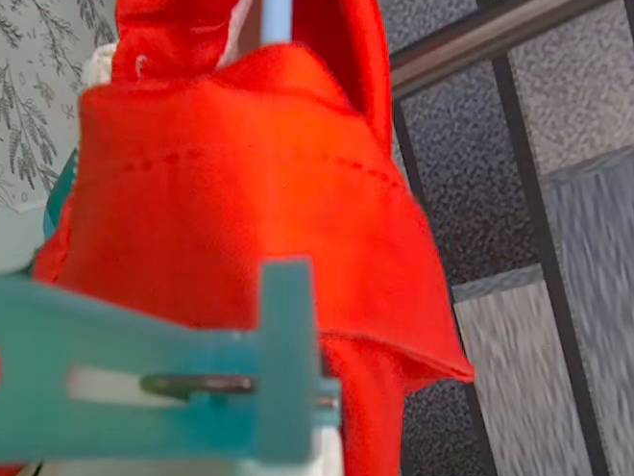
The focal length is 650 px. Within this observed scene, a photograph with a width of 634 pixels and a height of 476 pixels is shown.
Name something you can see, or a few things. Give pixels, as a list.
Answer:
- teal clothespin (109, 384)

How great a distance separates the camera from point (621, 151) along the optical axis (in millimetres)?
536

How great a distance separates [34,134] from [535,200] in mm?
393

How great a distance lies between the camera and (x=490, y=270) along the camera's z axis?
23.11 inches

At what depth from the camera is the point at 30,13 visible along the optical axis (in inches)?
16.44

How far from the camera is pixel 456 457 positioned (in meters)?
0.62

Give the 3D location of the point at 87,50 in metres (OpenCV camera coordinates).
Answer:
(-0.158, -0.115, 0.453)

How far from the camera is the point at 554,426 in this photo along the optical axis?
575mm

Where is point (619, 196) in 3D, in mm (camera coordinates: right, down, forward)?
(232, -24, 540)

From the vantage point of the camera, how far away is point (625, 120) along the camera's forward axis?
1.749ft

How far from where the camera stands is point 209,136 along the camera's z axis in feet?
0.35

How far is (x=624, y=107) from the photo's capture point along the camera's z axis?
20.94 inches
